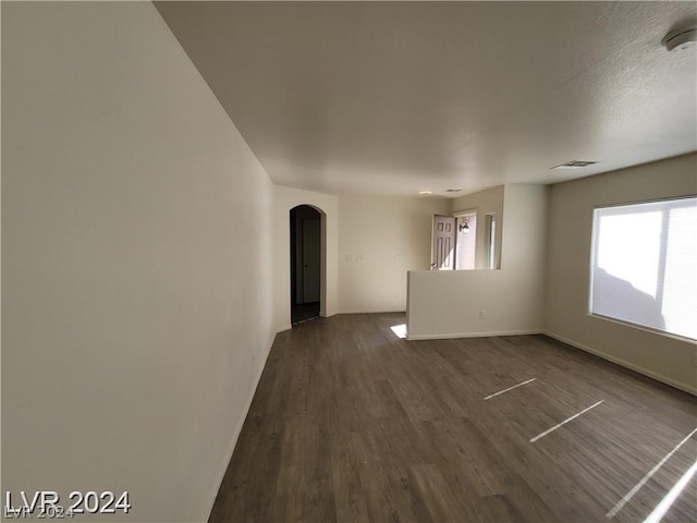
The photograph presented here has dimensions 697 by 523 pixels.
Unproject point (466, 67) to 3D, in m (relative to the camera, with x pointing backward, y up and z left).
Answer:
(-1.35, 0.95, -0.58)

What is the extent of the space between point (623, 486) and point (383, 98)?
2835mm

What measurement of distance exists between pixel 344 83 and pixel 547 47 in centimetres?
94

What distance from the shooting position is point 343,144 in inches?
98.5

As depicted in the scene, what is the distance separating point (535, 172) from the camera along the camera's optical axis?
3623 millimetres

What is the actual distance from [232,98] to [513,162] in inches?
117

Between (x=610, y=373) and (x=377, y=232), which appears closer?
(x=610, y=373)

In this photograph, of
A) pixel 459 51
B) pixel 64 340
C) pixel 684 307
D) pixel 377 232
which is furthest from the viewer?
pixel 377 232

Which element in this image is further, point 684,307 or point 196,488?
point 684,307

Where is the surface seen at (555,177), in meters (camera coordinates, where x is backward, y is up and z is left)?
(-3.89, 1.19, -2.92)

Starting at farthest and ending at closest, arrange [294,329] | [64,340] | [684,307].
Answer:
[294,329] → [684,307] → [64,340]

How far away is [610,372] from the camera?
3279mm

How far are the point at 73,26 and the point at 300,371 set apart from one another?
3216 mm

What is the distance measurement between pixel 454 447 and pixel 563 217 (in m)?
3.92

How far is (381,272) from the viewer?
5965mm

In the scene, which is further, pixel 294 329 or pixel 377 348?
pixel 294 329

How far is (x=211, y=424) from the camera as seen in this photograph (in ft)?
5.19

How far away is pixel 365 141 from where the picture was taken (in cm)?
241

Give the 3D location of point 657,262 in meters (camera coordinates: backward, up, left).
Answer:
(-3.10, -0.01, -3.46)

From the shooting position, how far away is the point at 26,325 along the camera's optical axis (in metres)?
0.55

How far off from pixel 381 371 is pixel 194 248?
2.64m

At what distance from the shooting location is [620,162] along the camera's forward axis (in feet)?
10.2

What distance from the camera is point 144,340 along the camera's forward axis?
3.07 feet
